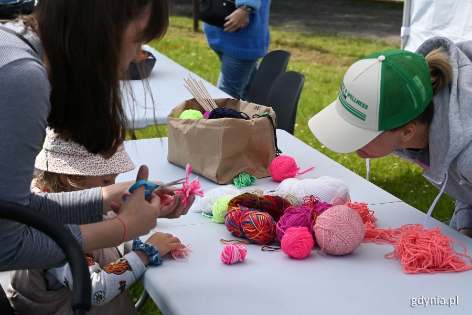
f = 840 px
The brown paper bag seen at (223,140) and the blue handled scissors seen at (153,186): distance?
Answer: Approximately 0.47 m.
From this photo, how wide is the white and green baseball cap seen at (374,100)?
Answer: Approximately 0.17 m.
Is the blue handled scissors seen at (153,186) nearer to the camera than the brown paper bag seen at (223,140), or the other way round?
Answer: The blue handled scissors.
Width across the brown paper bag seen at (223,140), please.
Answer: Approximately 0.27 m.
